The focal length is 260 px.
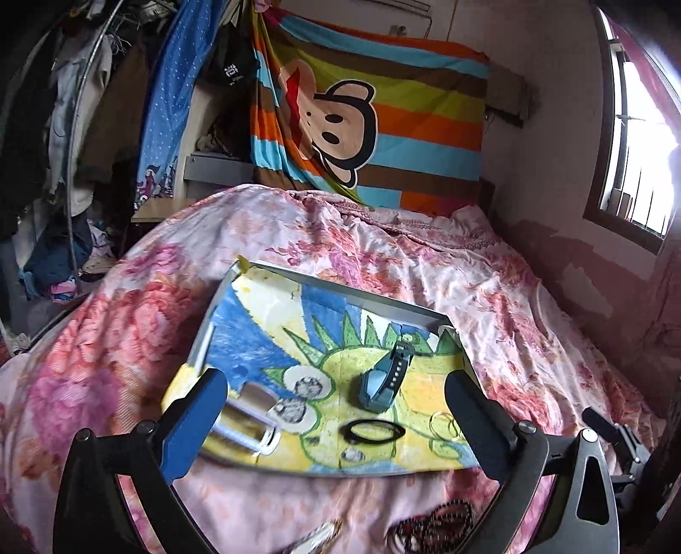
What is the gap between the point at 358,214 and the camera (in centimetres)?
116.4

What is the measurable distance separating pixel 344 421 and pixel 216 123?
150.7cm

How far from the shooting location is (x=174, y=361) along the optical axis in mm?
244

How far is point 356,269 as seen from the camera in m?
0.533

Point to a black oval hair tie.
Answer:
(373, 431)

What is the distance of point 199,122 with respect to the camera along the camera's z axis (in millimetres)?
1001

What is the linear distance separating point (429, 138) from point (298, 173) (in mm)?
865

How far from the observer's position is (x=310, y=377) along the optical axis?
0.928 feet

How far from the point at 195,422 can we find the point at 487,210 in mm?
2089

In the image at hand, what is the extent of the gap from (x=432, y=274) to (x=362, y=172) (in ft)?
3.177

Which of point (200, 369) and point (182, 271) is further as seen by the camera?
point (182, 271)

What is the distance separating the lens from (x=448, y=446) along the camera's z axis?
9.71 inches

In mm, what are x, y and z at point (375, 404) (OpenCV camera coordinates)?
(42, 114, 261)

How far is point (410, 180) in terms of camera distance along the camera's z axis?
58.00 inches

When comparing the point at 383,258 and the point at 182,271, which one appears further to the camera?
the point at 383,258

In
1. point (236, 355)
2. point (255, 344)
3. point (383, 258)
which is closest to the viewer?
point (236, 355)

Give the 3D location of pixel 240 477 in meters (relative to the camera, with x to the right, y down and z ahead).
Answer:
(-0.082, 0.154, 0.174)

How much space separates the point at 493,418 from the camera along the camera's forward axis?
0.069 metres
